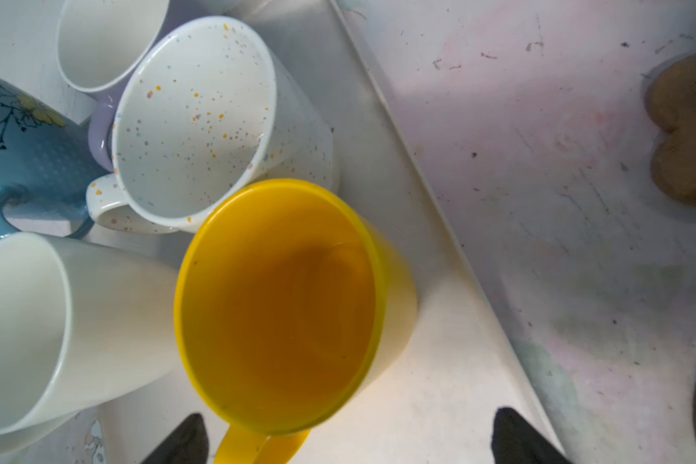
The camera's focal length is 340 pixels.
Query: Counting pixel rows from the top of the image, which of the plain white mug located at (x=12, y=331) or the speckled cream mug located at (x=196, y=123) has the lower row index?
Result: The speckled cream mug
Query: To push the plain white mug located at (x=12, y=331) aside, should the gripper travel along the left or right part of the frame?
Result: Left
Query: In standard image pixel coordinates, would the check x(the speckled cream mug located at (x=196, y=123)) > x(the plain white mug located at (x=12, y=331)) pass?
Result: Yes
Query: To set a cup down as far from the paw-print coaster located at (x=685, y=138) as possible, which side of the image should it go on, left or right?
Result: Left
